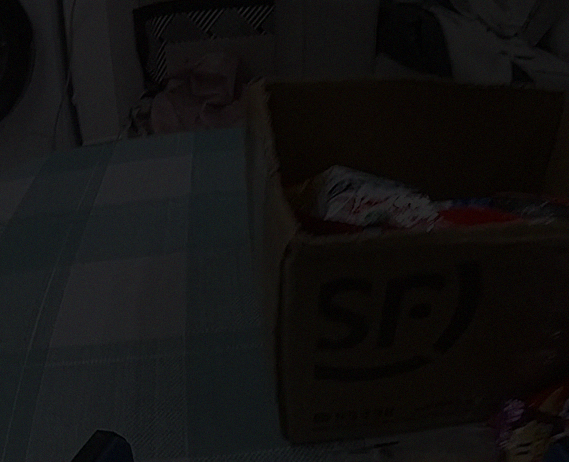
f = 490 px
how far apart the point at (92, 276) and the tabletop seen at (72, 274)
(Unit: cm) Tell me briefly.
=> Best guess: 1.8 cm.
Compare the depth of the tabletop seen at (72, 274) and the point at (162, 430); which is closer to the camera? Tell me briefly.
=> The point at (162, 430) is closer.
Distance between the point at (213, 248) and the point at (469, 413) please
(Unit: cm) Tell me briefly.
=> ~21.4 cm
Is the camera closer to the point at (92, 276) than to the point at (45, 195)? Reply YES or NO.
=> YES
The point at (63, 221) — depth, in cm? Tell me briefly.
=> Roughly 39.7 cm.
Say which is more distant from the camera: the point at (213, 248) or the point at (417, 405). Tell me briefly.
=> The point at (213, 248) is more distant.
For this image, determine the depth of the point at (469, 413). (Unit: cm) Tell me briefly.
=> Maybe 20.7 cm.
